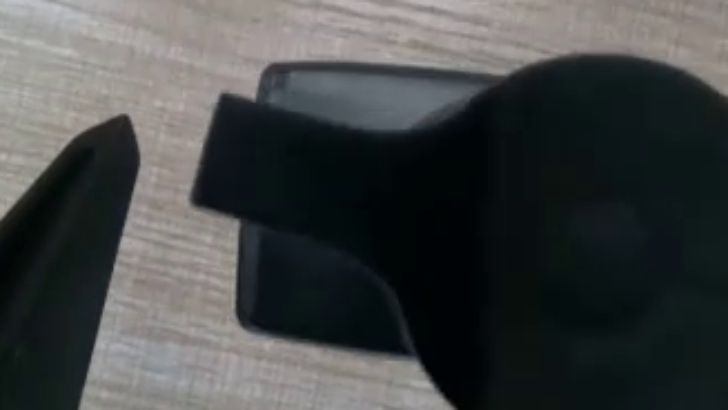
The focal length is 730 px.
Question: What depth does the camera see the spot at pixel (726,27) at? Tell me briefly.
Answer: From where the picture was taken, the spot at pixel (726,27) is about 7.7 inches away.

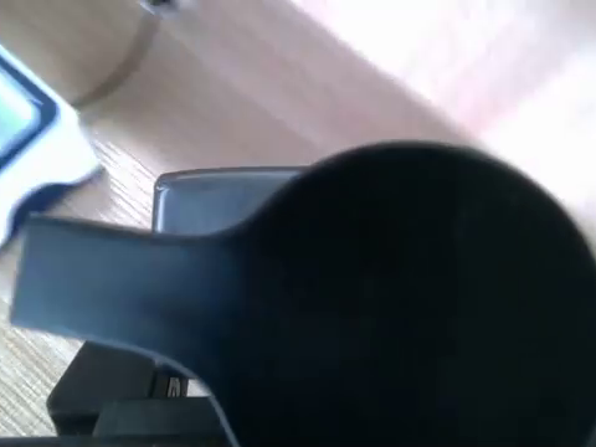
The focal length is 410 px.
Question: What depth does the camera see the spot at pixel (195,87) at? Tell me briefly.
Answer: From where the picture was taken, the spot at pixel (195,87) is about 13.5 inches away.

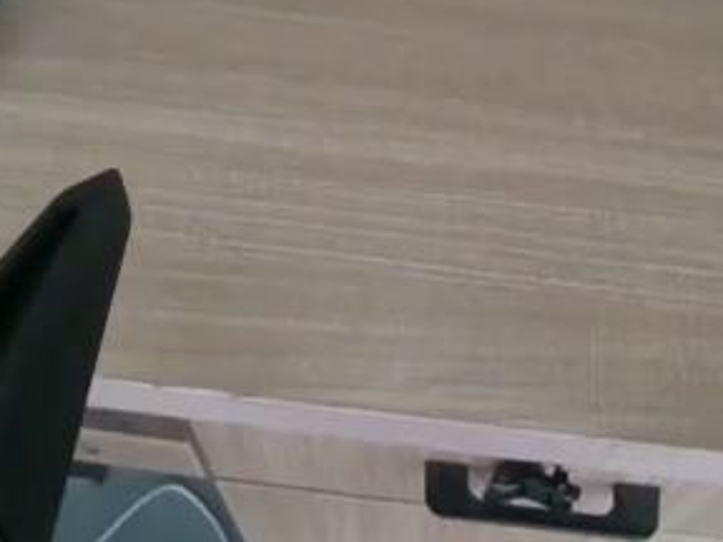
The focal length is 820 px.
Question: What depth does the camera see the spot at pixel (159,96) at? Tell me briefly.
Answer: From where the picture was taken, the spot at pixel (159,96) is about 15.4 inches away.

